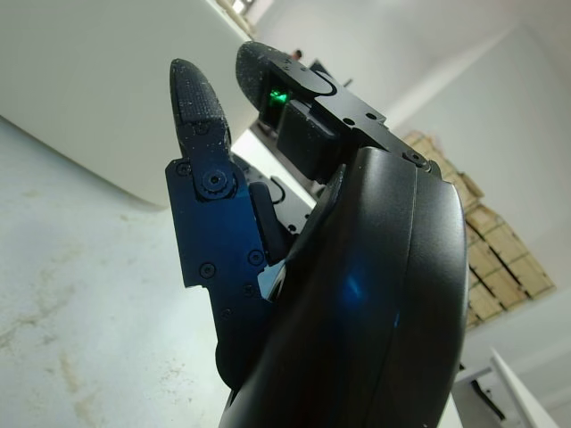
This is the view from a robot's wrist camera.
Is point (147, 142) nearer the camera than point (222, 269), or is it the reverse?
Point (222, 269).

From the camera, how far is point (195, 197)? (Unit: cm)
7.6 centimetres.

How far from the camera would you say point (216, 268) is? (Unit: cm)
7.3 centimetres.

